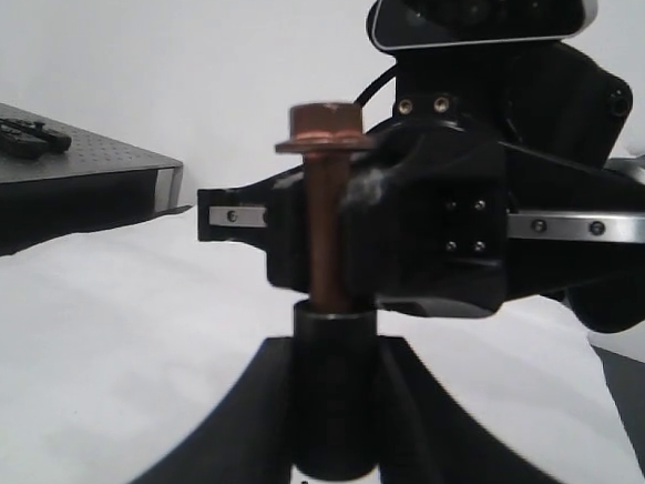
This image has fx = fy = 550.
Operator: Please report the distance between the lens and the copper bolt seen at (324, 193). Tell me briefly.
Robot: Depth: 0.102 m.
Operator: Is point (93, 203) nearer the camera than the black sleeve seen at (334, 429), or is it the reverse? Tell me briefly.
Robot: The black sleeve seen at (334, 429), it seems.
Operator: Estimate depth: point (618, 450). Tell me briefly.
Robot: Roughly 0.465 m.
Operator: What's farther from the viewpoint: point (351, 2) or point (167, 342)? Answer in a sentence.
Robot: It's point (351, 2).
